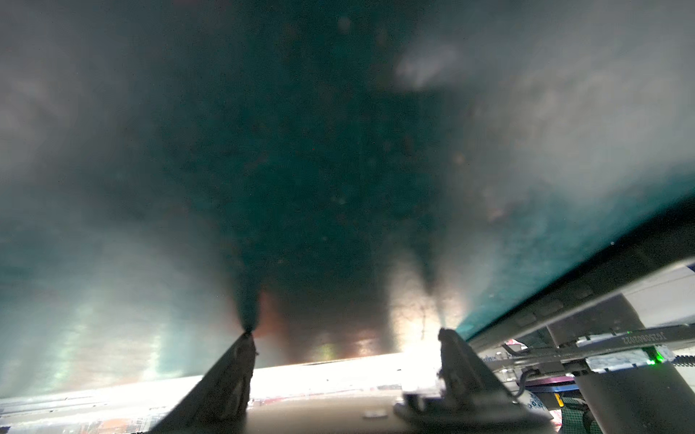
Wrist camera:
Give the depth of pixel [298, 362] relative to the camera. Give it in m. 0.143 m.
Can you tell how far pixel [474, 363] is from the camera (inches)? 2.9 in.
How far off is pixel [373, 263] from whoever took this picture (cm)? 6.0 cm.
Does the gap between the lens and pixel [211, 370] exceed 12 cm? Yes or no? No.
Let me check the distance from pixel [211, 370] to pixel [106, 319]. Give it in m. 0.033 m.
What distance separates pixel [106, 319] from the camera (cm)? 7.1 cm.
